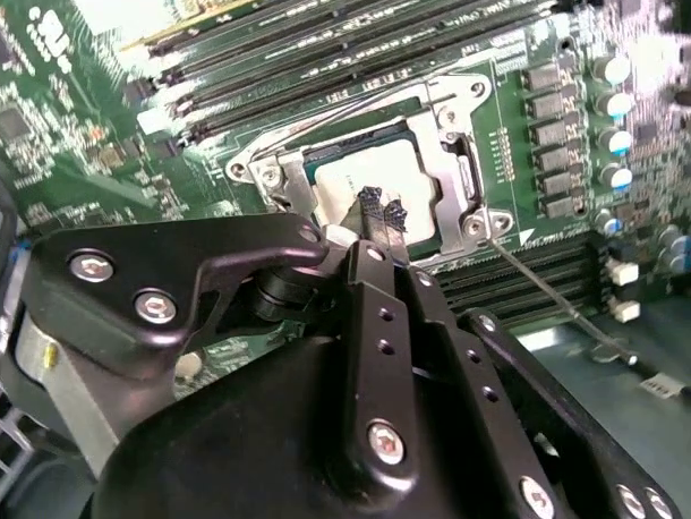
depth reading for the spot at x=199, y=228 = 9.3 centimeters.
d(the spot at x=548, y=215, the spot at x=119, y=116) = 16.9 centimeters.
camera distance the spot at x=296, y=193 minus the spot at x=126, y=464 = 12.0 centimeters.
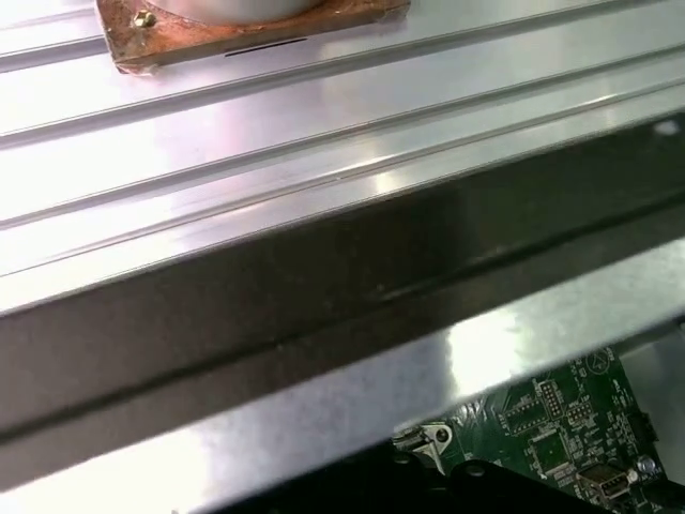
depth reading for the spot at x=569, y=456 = 18.9 centimeters.
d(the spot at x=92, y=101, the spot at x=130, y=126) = 2.2 centimeters.
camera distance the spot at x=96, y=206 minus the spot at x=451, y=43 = -4.3 centimeters.
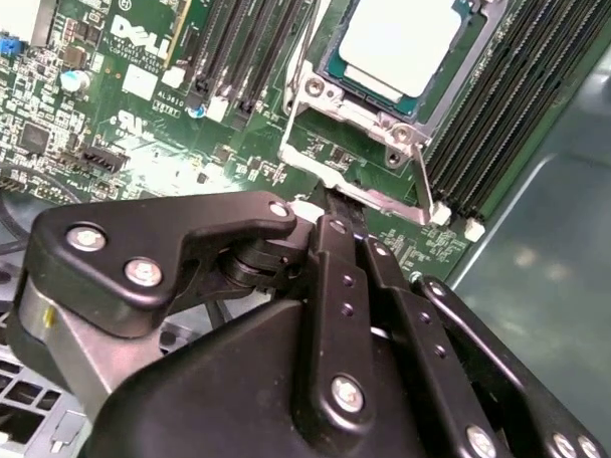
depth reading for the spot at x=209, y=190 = 19.9 centimeters.
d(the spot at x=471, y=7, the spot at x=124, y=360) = 18.7 centimeters.
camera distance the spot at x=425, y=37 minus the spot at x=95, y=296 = 10.6 centimeters.
